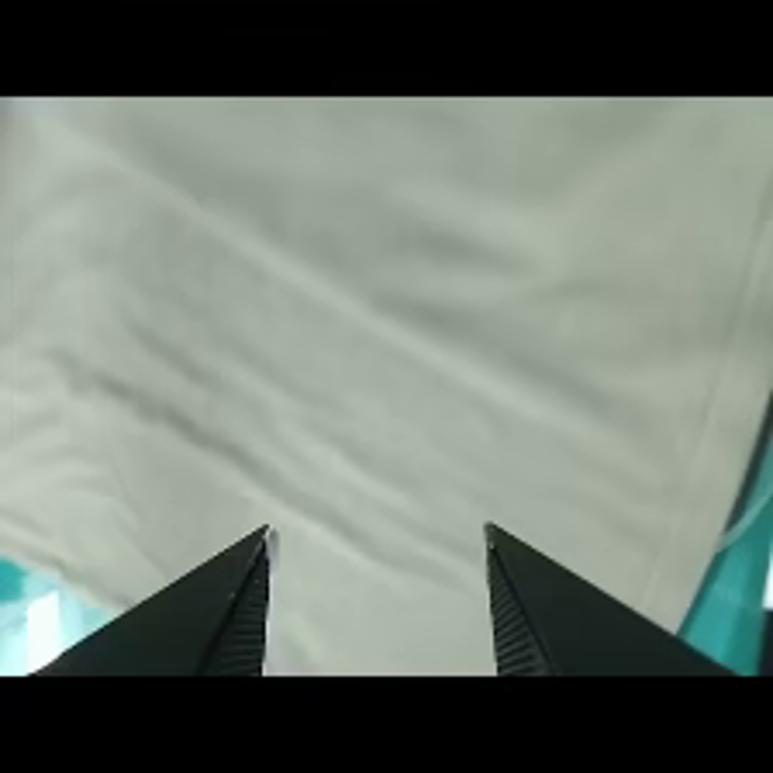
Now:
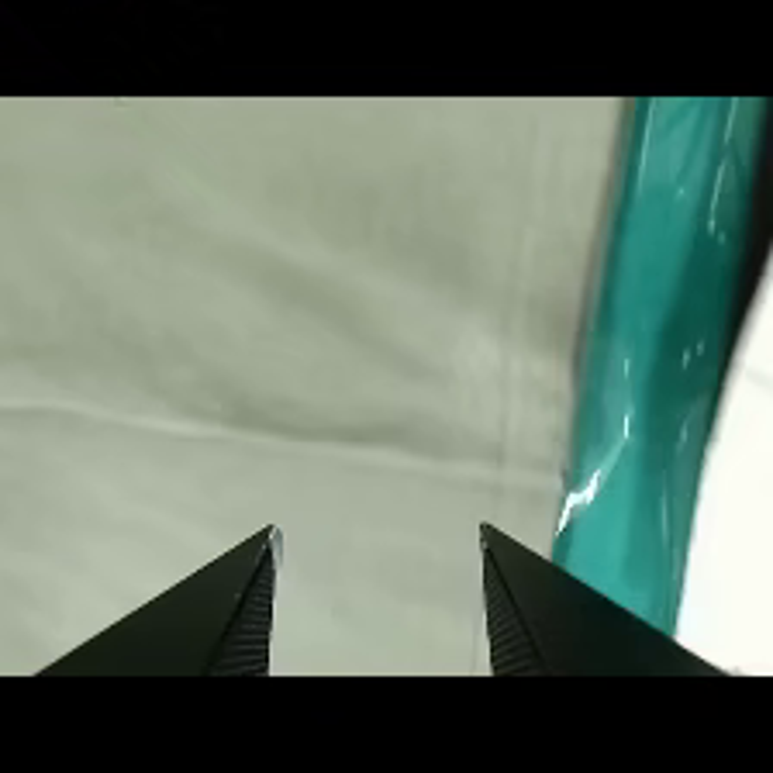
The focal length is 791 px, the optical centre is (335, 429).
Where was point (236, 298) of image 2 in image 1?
[419, 274]
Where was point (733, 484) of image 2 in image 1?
out of view
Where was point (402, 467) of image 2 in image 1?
[538, 419]
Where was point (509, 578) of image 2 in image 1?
on the gripper
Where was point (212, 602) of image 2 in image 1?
on the gripper
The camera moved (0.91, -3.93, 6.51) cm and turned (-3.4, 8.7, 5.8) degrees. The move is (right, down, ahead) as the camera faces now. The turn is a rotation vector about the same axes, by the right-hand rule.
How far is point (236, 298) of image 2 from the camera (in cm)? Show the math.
Same point in image 1: (419, 274)
Lens distortion: small
Corrected for the turn = (419, 274) rotated by (3.4, -8.7, -5.8) degrees = (280, 223)
Shift in y = 223 − 298 = -75 px
Pixels from centre = 223 − 429 = -206 px
Depth = (focal length × move down − pixels from centre × move ahead) / shift = (791 × (-3.93) − (-206) × 6.51) / (-75) = (-3108.63 − (-1341.06)) / (-75) = -1767.57 / (-75) = 23.6 cm
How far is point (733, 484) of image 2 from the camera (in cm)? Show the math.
Same point in image 1: out of view, so can't triangulate
Depth by eye ≈ 21.5 cm
